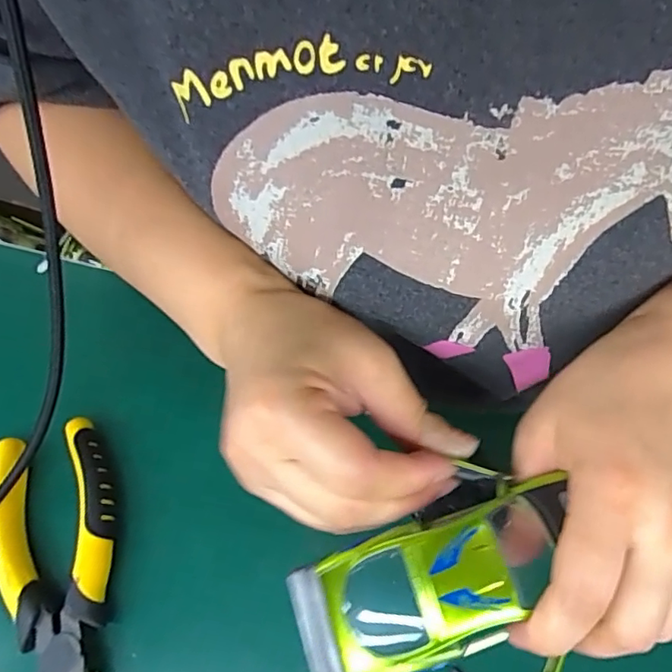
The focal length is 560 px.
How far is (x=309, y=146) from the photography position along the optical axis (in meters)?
0.217

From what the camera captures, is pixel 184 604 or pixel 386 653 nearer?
pixel 386 653

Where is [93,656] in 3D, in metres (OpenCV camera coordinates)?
(-0.117, 0.157, 0.275)

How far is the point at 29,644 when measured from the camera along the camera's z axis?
0.273 meters

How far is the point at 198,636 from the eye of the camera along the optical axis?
277mm

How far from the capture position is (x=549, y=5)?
17.6 centimetres

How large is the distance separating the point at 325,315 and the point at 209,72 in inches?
3.74

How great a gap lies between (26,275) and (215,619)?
255 mm

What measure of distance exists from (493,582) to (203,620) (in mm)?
166

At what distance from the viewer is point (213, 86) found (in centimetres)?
21.5

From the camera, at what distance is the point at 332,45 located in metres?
0.201

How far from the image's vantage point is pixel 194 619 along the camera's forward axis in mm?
281

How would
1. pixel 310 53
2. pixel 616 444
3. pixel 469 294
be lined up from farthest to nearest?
pixel 469 294
pixel 310 53
pixel 616 444

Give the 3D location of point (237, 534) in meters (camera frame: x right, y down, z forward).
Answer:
(-0.053, 0.108, 0.303)

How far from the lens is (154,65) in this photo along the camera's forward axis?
226 millimetres

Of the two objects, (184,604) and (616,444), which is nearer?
(616,444)

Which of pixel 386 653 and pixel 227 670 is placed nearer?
pixel 386 653

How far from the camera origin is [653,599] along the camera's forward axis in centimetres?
17.2

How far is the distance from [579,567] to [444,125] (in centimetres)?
16.0

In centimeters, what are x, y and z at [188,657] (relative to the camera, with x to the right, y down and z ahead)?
(-7.2, 15.9, 27.3)

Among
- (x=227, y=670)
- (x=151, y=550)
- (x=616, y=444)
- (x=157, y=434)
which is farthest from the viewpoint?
(x=157, y=434)

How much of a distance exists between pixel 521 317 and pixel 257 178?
120mm

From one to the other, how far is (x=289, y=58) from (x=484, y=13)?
67 millimetres
